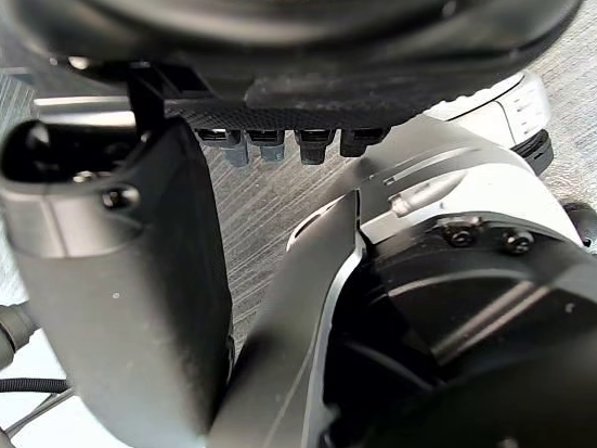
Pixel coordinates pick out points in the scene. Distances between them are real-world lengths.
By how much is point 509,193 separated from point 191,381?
158 millimetres

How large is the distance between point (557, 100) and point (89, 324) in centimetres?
70.1

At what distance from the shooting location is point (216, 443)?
0.204ft

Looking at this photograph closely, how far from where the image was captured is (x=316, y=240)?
4.11 inches

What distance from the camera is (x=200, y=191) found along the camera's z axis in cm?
6.4

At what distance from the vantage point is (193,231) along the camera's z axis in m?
0.060

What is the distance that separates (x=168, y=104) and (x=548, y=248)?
133 mm

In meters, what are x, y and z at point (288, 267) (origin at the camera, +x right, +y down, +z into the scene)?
(-0.003, 0.013, 0.096)

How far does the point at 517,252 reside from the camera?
121mm

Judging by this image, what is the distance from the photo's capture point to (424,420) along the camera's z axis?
2.55 inches

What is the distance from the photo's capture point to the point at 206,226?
0.065 m

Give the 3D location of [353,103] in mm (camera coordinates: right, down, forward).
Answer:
(10, -21, 59)

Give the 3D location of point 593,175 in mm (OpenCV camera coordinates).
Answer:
(496, -82, 565)

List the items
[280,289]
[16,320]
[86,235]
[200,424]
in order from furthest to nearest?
[16,320] → [280,289] → [200,424] → [86,235]

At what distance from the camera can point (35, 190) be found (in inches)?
1.65

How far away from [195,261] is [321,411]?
0.037 metres

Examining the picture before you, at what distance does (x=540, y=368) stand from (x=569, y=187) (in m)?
0.662

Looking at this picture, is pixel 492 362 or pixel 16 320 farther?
pixel 16 320

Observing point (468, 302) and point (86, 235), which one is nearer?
point (86, 235)

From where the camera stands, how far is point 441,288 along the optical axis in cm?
11.0

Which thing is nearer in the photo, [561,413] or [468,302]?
[561,413]

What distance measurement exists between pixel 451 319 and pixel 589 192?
66.4 cm

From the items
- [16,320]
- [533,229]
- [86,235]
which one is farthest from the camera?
[16,320]
